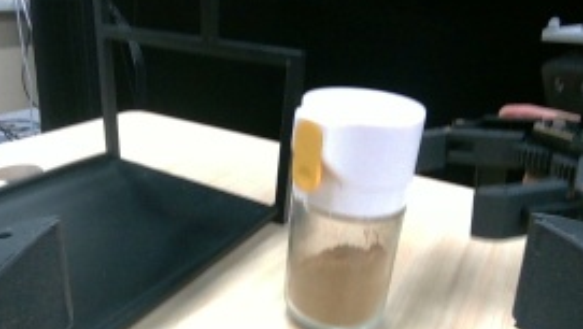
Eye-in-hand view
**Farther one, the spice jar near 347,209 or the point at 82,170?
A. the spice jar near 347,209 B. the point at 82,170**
B.

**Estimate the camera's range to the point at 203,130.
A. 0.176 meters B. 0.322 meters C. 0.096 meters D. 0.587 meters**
D.

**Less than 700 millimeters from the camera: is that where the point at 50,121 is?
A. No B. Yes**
A.

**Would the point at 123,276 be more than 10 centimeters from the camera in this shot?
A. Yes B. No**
A.

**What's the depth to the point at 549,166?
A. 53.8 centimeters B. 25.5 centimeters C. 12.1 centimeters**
B.

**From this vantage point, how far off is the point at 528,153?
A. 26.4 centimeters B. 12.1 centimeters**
A.

